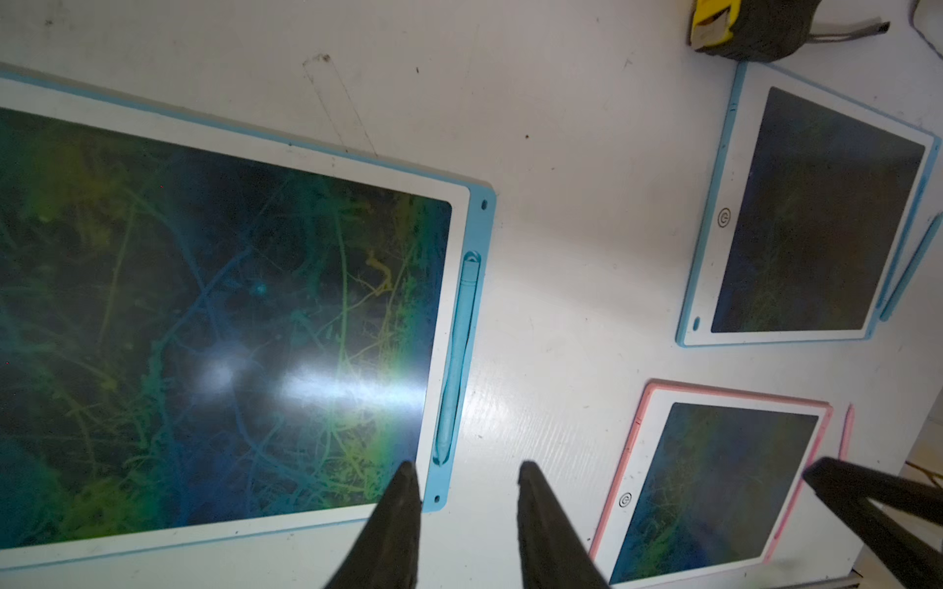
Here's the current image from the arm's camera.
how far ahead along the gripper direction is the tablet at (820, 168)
Approximately 0.230 m
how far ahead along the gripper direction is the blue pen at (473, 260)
Approximately 0.114 m
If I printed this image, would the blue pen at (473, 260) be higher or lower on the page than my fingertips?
Higher
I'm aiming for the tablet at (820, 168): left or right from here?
Right
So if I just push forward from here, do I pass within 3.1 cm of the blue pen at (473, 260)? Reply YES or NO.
YES
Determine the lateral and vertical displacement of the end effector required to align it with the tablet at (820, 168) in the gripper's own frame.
Right by 0.297 m, up by 0.051 m
